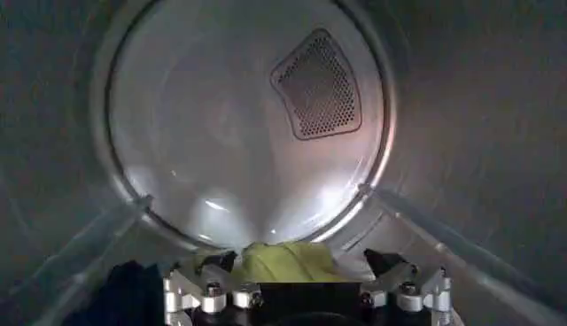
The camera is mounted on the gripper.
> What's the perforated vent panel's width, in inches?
Close to 6.3in.
